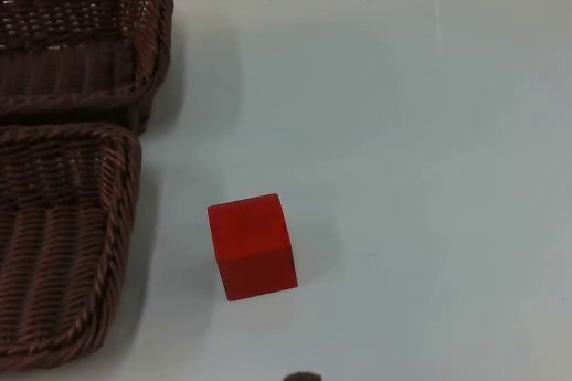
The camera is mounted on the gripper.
**Question:** Before the grasp: does the red cube near <252, 246> fit within a 20 millimetres grip aperture? (yes/no)
**Answer:** no

**Question:** How long is it, the red cube near <252, 246>, in mm?
**Answer:** 68 millimetres

**Question:** dist the red cube near <252, 246> to the basket rims near <77, 138>, in mm?
**Answer:** 158 millimetres

**Question:** Tell me how far into the scene the basket rims near <77, 138> sits, measured from the camera. (in mm)
**Answer:** 480 millimetres

